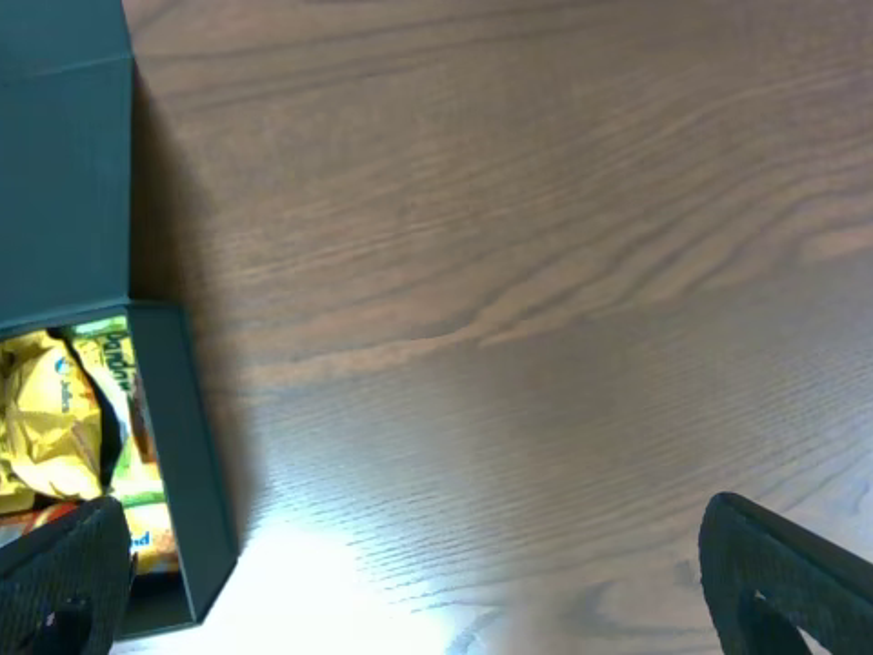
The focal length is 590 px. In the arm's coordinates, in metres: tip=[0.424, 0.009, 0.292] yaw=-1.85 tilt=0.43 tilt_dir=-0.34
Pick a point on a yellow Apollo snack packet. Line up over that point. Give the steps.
Yellow Apollo snack packet: at (53, 410)
Spot straight below the gripper: (394, 377)
Offset right in the picture ≈ -0.207 m
Offset up in the picture ≈ -0.018 m
Picture right, in the arm's axes = (cos(yaw), sin(yaw)) = (cos(-1.85), sin(-1.85)) = (-0.276, -0.961)
Picture up, in the arm's axes = (-sin(yaw), cos(yaw)) = (0.961, -0.276)
Move = offset right × picture right + offset up × picture up = -0.207 × (-0.276, -0.961) + (-0.018) × (0.961, -0.276) = (0.040, 0.204) m
New position = tip + move = (0.424, 0.009) + (0.040, 0.204) = (0.464, 0.213) m
Length of the move = √(0.040² + 0.204²) = 0.208 m
Already lined up (within 0.02 m)? 0.208 ≥ 0.02, so no
